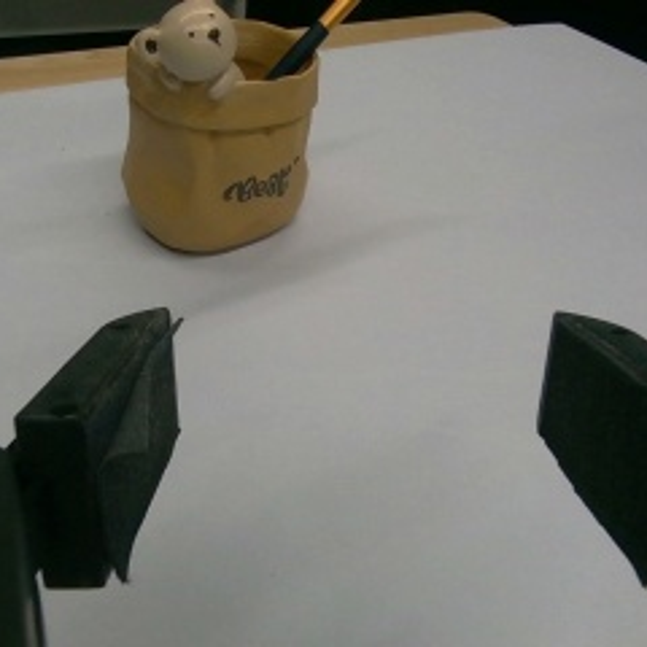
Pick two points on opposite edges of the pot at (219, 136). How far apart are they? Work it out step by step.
Real span: about 7.3 cm
Edge pixels: (130, 123), (307, 131)
Apparent span = sqrt((307 - 130)^2 + (131 - 123)^2) = 177 px
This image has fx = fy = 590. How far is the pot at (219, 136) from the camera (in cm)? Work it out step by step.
Distance = focal length * real span / apparent span = 590 * 7.3 / 177 = 24.3 cm
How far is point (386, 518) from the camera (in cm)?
18.4
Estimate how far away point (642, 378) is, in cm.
7.7
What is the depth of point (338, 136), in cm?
36.5
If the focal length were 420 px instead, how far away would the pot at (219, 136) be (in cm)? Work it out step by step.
Distance = focal length * real span / apparent span = 420 * 7.3 / 177 = 17.3 cm
